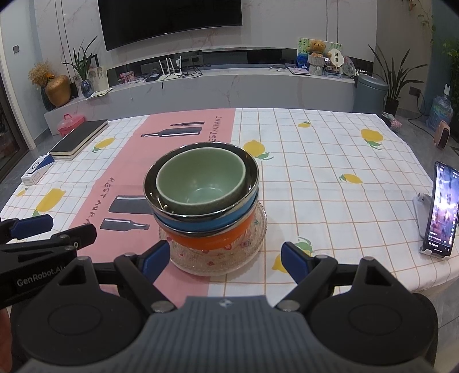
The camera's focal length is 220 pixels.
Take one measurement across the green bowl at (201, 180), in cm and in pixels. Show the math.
Real span ≈ 9.5 cm
Edges: (157, 189), (245, 172)
Apparent span = √((245 - 157)² + (189 - 172)²) = 90 px
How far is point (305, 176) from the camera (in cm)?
38.9
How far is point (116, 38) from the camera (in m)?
1.31
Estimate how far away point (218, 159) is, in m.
0.26
